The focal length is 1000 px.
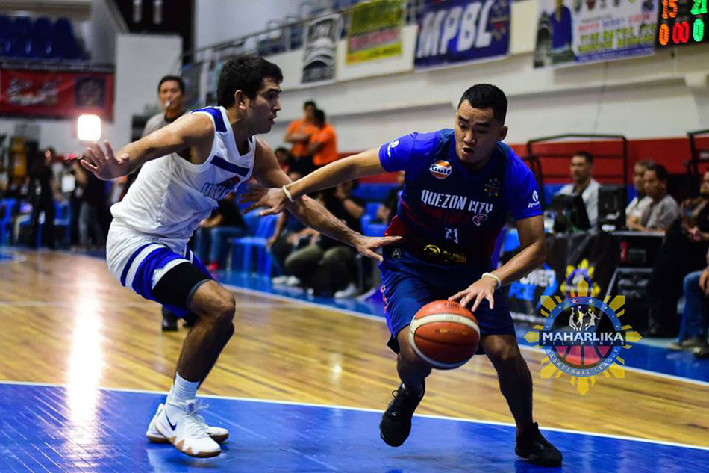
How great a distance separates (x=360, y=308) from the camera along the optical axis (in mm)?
10922

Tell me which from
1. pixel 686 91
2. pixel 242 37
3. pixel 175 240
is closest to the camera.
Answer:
pixel 175 240

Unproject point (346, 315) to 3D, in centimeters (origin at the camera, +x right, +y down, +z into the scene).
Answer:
(-8, 81, 1030)

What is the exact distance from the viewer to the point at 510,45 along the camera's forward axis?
12.5 meters

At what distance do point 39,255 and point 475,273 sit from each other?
48.5 feet

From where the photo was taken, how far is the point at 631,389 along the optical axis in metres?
6.55

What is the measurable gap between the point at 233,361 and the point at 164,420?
105 inches

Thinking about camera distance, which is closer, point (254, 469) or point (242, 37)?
point (254, 469)

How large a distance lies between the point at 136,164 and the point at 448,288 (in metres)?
1.48

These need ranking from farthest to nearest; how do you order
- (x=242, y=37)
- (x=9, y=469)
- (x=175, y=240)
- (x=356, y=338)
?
1. (x=242, y=37)
2. (x=356, y=338)
3. (x=175, y=240)
4. (x=9, y=469)

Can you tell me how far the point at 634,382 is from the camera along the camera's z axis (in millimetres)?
6797

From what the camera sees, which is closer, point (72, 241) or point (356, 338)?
point (356, 338)

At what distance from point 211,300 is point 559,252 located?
5.08m

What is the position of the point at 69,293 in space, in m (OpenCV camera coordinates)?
(-3.31, 0.66, 11.62)

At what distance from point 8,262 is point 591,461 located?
13.1 meters

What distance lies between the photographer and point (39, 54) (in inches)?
1084

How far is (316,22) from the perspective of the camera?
17.2 m

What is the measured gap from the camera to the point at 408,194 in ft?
14.9

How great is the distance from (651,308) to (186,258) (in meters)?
5.26

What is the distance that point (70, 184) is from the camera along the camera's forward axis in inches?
805

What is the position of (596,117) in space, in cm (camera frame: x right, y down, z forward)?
(282, -138, 1164)

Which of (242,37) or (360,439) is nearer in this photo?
(360,439)

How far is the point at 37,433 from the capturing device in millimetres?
4742
